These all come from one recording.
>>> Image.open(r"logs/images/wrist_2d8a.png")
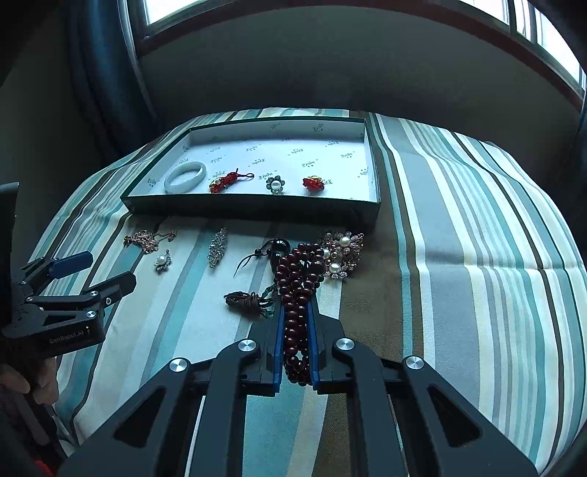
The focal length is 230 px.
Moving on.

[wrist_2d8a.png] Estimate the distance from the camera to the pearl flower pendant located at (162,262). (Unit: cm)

20.2

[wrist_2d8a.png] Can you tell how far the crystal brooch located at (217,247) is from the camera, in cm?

20.5

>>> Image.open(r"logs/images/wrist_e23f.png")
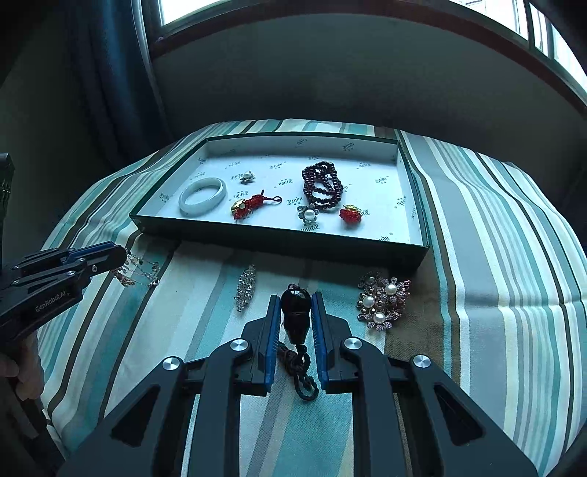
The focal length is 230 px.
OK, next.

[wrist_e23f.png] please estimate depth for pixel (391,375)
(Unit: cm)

6.3

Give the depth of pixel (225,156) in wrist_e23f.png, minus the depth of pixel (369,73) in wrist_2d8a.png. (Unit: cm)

-17.8

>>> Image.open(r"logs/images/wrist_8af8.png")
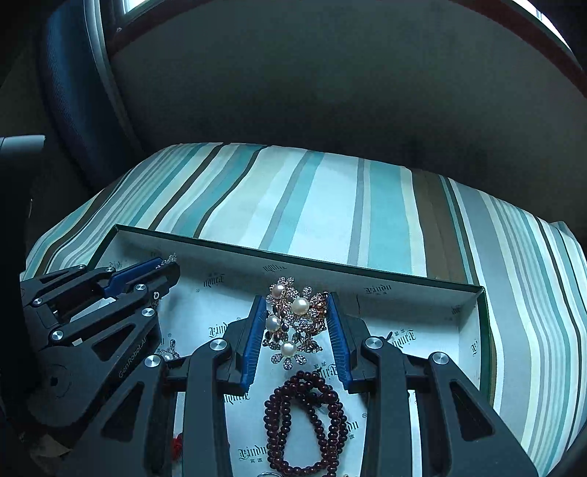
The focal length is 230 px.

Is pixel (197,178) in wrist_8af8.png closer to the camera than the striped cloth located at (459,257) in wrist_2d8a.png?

No

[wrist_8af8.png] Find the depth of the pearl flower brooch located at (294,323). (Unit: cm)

11.4

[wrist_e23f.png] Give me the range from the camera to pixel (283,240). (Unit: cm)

19.2

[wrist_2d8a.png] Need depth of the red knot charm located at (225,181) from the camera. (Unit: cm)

26.9

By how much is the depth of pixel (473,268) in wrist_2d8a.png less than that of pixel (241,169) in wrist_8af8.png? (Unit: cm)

12.3

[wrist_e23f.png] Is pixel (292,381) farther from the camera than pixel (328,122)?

No

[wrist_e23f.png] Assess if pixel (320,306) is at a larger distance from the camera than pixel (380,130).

No

